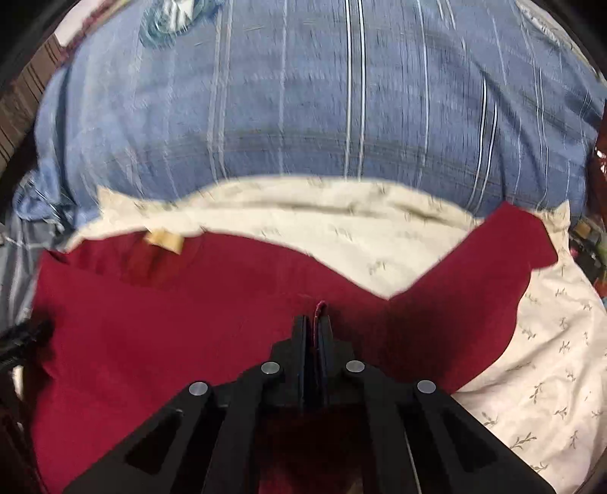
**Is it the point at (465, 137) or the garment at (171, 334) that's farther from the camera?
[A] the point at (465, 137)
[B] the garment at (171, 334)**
A

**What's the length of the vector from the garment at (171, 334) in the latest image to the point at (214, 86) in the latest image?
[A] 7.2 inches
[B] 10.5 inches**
B

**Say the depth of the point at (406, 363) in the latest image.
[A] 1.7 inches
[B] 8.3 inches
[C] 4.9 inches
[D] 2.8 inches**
C

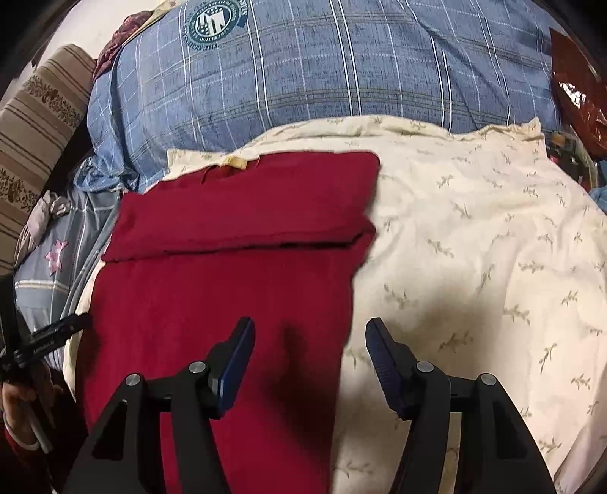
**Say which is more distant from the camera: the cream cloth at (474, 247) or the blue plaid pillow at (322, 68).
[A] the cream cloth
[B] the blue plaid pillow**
B

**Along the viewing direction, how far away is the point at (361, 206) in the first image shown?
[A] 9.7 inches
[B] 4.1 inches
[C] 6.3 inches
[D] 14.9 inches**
A

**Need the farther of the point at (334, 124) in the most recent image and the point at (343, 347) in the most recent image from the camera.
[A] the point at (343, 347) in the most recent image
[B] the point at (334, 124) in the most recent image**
B

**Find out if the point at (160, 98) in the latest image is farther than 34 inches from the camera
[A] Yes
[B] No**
B

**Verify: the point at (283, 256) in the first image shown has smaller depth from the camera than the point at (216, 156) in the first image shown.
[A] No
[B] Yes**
B

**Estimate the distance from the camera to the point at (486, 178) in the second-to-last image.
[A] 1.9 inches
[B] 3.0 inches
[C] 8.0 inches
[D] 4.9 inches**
C

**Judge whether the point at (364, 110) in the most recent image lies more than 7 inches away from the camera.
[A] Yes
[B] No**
A

